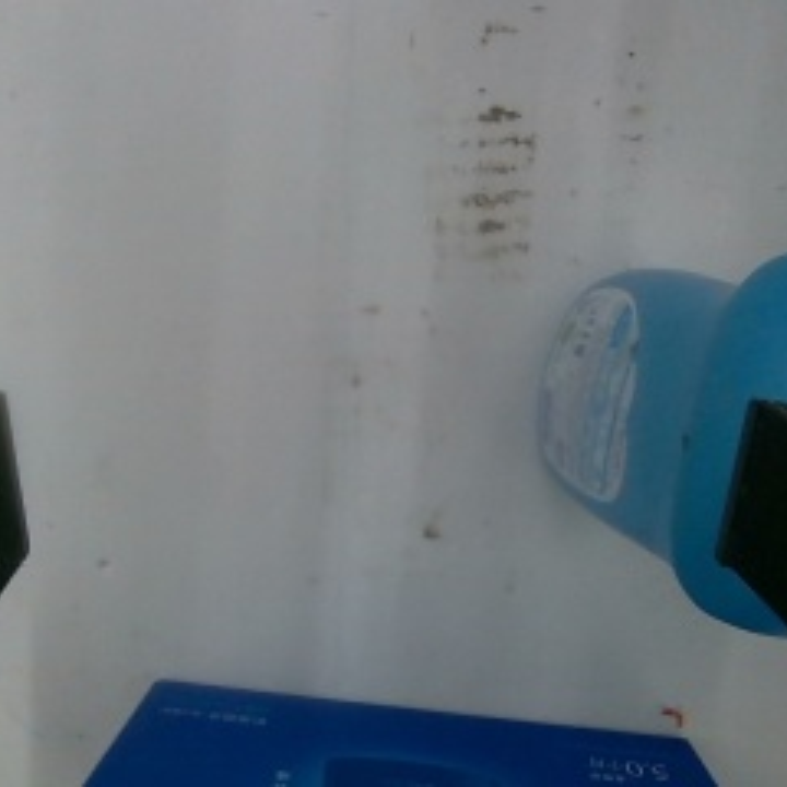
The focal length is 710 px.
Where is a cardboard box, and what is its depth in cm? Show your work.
Pixel: (208, 736)
Edges: (119, 734), (660, 734)
Size in the image = 660 - 119 = 541 px
Physical size ≈ 23.9 cm
Distance = focal length · physical size / size in the image = 710 · 23.9 / 541 = 31.4 cm
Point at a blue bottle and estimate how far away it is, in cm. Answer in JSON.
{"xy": [683, 345], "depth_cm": 17.4}
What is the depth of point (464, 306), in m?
0.30
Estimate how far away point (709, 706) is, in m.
0.31
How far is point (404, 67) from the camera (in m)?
0.30
